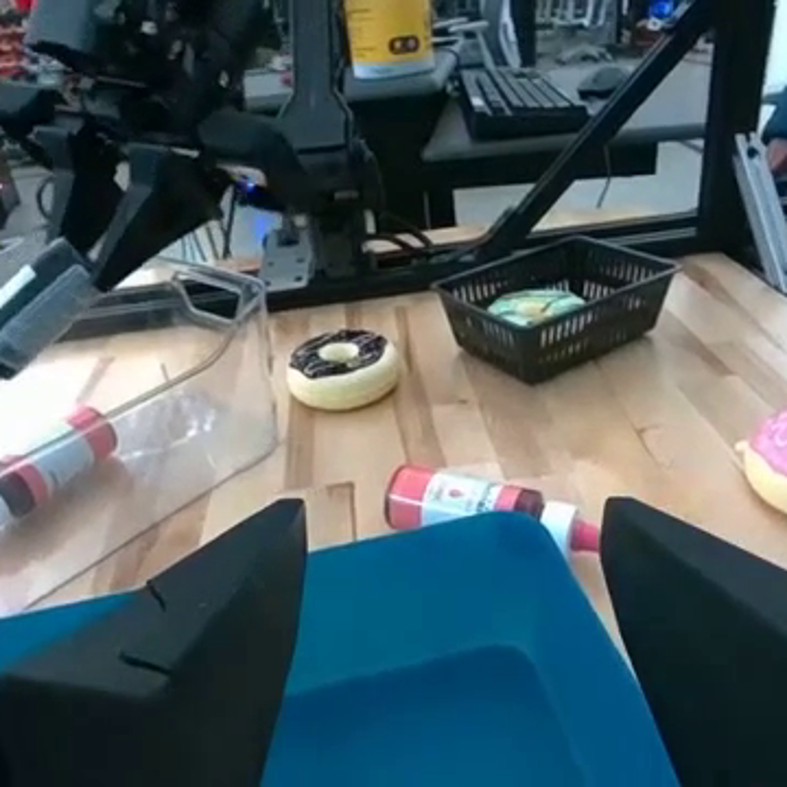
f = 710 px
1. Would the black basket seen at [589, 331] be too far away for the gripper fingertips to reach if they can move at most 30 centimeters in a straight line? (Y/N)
Y
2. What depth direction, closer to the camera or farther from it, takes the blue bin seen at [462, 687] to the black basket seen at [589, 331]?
Farther
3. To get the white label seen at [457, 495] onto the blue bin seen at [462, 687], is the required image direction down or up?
Down
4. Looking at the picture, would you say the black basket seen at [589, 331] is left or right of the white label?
Right
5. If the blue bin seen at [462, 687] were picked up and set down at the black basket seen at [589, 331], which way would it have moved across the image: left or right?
Right
